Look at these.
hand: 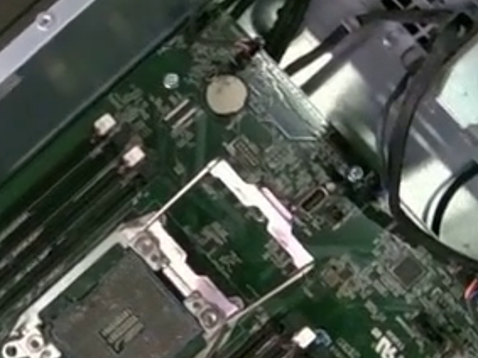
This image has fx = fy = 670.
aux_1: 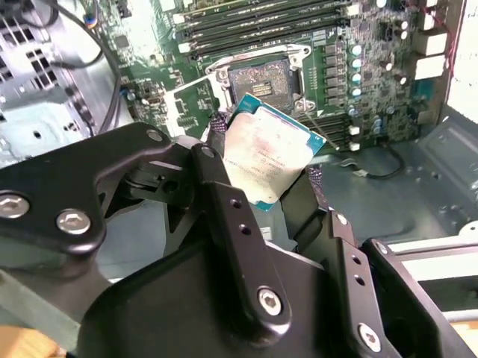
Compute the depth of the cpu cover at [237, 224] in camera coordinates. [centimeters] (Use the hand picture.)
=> 33.0
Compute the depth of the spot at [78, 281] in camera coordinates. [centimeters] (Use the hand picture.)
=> 31.5
